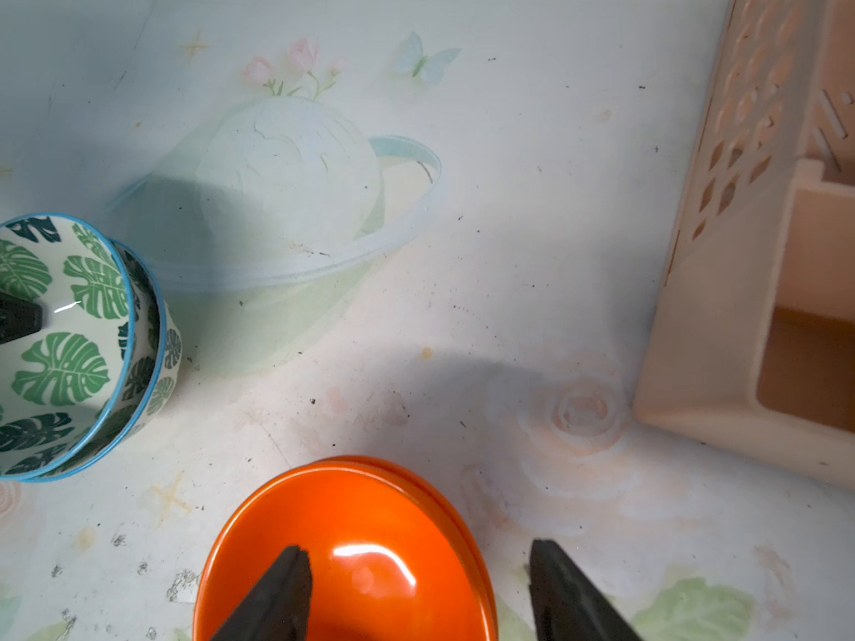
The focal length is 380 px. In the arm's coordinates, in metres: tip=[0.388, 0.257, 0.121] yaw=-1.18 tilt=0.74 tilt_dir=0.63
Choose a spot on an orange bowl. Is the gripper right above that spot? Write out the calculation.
Orange bowl: pixel (399, 618)
Going straight down, the gripper lands at: (431, 522)
Gap right in the picture ≈ -0.022 m
Gap up in the picture ≈ -0.045 m
Picture right, in the arm's axes = (cos(yaw), sin(yaw)) = (cos(-1.18), sin(-1.18)) = (0.381, -0.925)
Picture up, in the arm's axes = (-sin(yaw), cos(yaw)) = (0.925, 0.381)
Move = gap right · picture right + gap up · picture up = -0.022 · (0.381, -0.925) + (-0.045) · (0.925, 0.381) = (-0.050, 0.003) m
Target = tip + move = (0.388, 0.257) + (-0.050, 0.003) = (0.338, 0.260) m
Length of the move = √((-0.050)² + 0.003²) = 0.050 m
Lined up (within 0.02 m)? 0.050 ≥ 0.02, so no
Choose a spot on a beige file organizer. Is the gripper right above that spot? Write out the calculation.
Beige file organizer: pixel (818, 185)
Going straight down, the gripper lands at: (431, 522)
Gap right in the picture ≈ 0.116 m
Gap up in the picture ≈ 0.092 m
Picture right, in the arm's axes = (cos(yaw), sin(yaw)) = (cos(-1.18), sin(-1.18)) = (0.381, -0.925)
Picture up, in the arm's axes = (-sin(yaw), cos(yaw)) = (0.925, 0.381)
Move = gap right · picture right + gap up · picture up = 0.116 · (0.381, -0.925) + 0.092 · (0.925, 0.381) = (0.129, -0.072) m
Target = tip + move = (0.388, 0.257) + (0.129, -0.072) = (0.517, 0.185) m
Length of the move = √(0.129² + (-0.072)²) = 0.148 m
Lined up (within 0.02 m)? 0.148 ≥ 0.02, so no
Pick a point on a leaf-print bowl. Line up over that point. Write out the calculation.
Leaf-print bowl: pixel (16, 407)
Going straight down, the gripper lands at: (431, 522)
Gap right in the picture ≈ -0.242 m
Gap up in the picture ≈ 0.041 m
Picture right, in the arm's axes = (cos(yaw), sin(yaw)) = (cos(-1.18), sin(-1.18)) = (0.381, -0.925)
Picture up, in the arm's axes = (-sin(yaw), cos(yaw)) = (0.925, 0.381)
Move = gap right · picture right + gap up · picture up = -0.242 · (0.381, -0.925) + 0.041 · (0.925, 0.381) = (-0.054, 0.239) m
Target = tip + move = (0.388, 0.257) + (-0.054, 0.239) = (0.334, 0.496) m
Length of the move = √((-0.054)² + 0.239²) = 0.245 m
Already lined up (within 0.02 m)? 0.245 ≥ 0.02, so no
